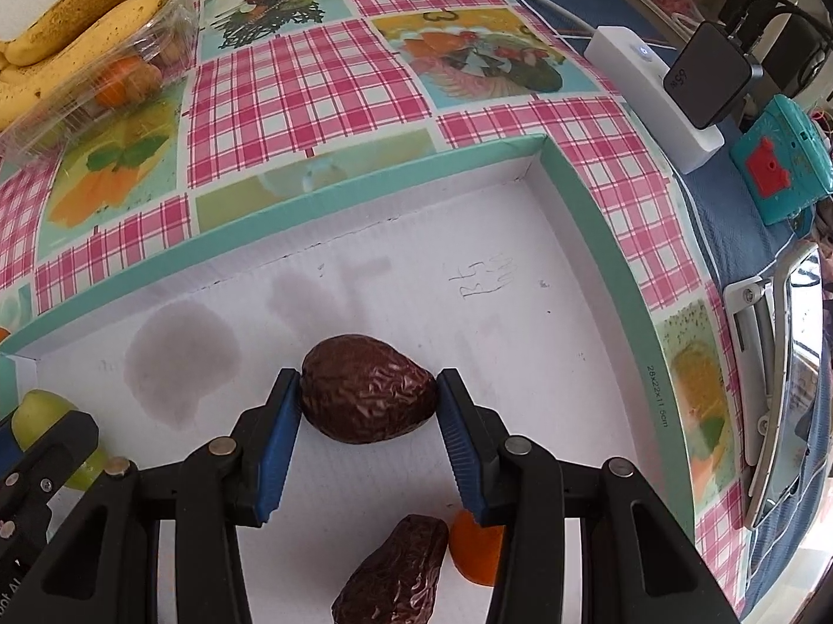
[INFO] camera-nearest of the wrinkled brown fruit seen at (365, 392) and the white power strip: The wrinkled brown fruit.
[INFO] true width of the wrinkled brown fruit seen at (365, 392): 4.4 cm.
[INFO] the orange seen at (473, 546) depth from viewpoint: 8.9 cm.
